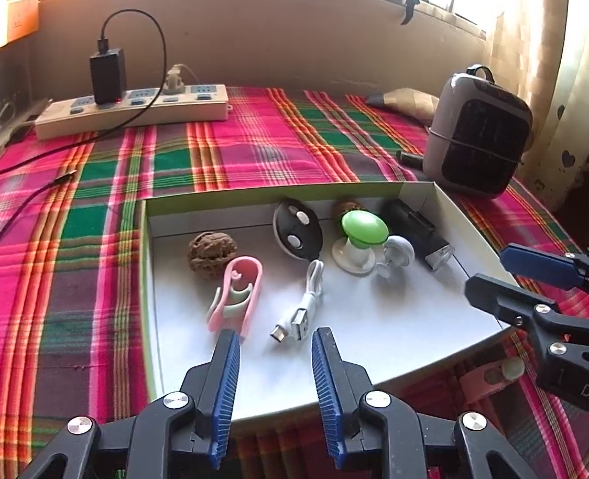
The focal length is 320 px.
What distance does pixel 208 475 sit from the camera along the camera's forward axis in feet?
0.38

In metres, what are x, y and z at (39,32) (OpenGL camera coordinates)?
(-0.418, 0.362, -0.329)

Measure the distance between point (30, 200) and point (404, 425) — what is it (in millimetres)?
317

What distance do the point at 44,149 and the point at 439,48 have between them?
718mm

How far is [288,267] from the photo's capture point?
0.706ft

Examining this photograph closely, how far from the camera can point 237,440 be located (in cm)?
13.2

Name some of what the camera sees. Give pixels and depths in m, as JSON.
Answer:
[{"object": "tray", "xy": [379, 350], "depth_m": 0.181}]

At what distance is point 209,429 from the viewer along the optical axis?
68 millimetres

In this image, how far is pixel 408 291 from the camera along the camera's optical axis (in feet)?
0.72

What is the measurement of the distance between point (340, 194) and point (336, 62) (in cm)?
42.7

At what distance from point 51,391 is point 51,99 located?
0.54m

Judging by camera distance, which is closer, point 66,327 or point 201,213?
point 66,327

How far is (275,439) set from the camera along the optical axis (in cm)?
13.6

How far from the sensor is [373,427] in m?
0.07

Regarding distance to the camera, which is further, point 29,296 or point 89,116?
point 89,116

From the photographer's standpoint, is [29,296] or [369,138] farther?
[369,138]

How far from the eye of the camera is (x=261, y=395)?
15.0 cm

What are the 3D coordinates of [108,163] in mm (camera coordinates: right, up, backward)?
(-183, 78, -277)
